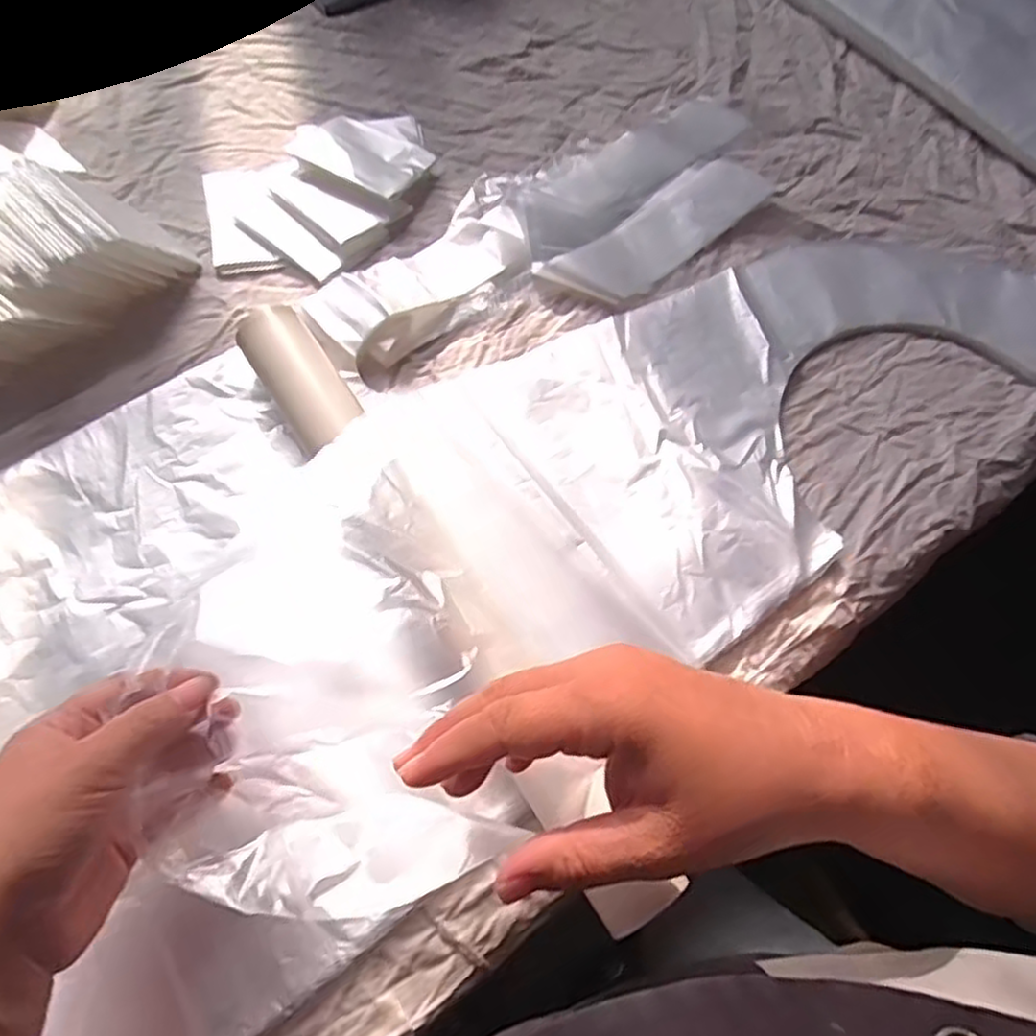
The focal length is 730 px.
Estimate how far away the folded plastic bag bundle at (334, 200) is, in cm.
49.3
